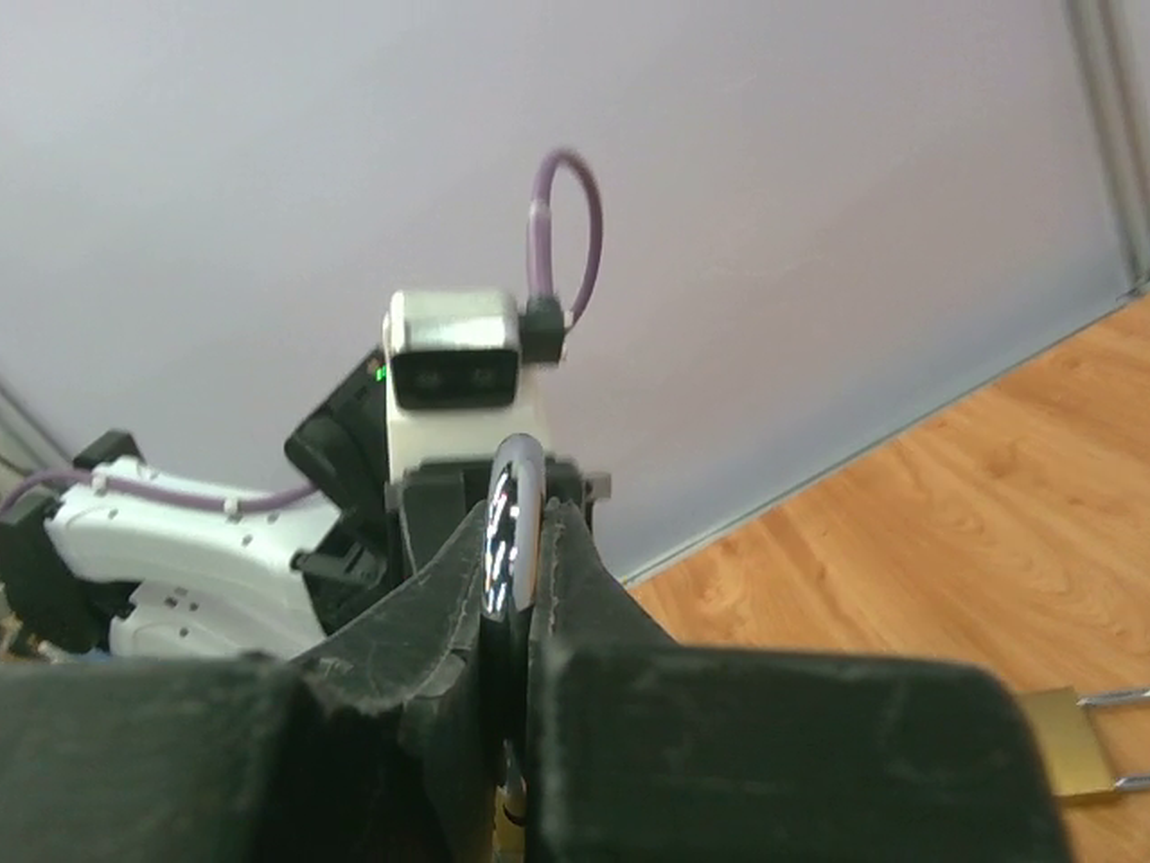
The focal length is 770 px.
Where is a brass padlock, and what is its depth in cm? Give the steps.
Pixel: (1055, 709)
Endpoints: (1122, 691), (1137, 789)
Apparent span = sqrt((1137 - 1122)**2 + (789 - 691)**2) = 99 px
Actual span ~ 5.5 cm
Depth = focal length * actual span / apparent span = 770 * 5.5 / 99 = 42.8 cm
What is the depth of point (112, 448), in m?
0.486
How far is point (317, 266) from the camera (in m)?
0.700
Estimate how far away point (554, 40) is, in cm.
64.9
